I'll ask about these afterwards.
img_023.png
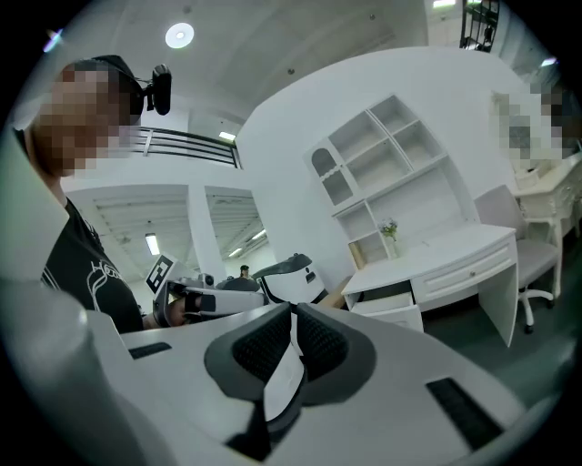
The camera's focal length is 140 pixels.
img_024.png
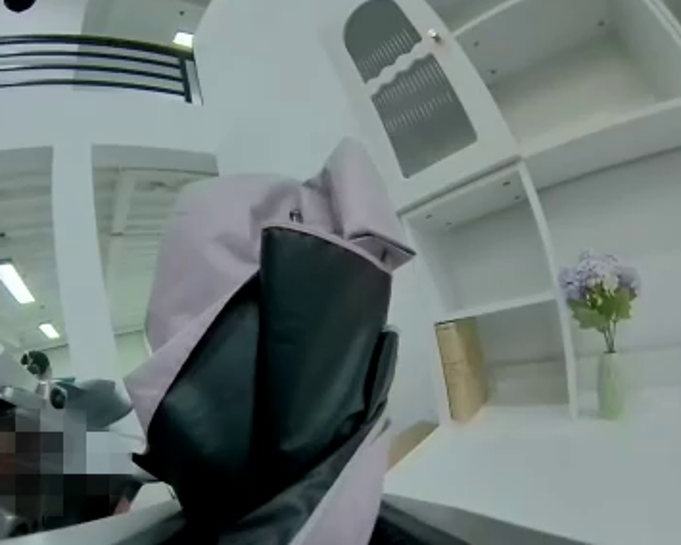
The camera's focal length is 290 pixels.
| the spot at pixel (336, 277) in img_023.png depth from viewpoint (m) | 1.45 |
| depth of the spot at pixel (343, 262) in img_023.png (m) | 1.38 |
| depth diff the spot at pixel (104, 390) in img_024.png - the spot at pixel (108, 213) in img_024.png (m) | -1.50 |
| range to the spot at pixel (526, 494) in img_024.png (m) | 0.31 |
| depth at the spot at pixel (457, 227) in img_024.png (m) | 0.87 |
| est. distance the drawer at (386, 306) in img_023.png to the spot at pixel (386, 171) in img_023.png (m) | 1.10 |
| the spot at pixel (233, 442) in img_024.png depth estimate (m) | 0.06 |
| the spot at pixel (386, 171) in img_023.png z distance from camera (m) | 1.03 |
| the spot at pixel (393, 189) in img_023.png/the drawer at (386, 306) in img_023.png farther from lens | spot at pixel (393, 189) in img_023.png |
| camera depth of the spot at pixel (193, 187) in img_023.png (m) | 1.56 |
